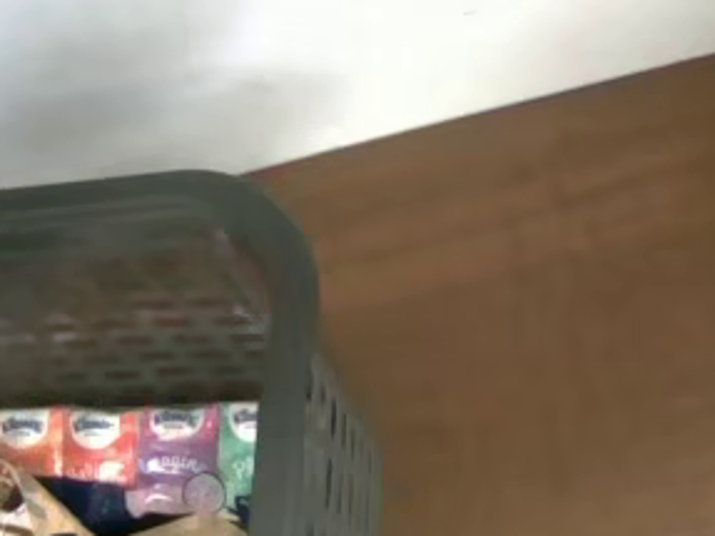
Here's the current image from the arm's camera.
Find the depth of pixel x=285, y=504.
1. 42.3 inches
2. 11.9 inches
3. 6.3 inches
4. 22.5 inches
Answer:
2
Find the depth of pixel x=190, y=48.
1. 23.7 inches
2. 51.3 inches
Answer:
1
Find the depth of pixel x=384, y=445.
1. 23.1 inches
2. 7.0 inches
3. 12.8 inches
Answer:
1
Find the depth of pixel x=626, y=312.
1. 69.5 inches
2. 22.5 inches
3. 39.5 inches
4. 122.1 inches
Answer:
2
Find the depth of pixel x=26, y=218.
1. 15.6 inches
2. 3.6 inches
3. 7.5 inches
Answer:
1
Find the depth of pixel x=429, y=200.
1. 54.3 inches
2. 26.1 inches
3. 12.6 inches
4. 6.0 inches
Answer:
2
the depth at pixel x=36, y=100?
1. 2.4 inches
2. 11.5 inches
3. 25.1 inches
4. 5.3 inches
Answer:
3
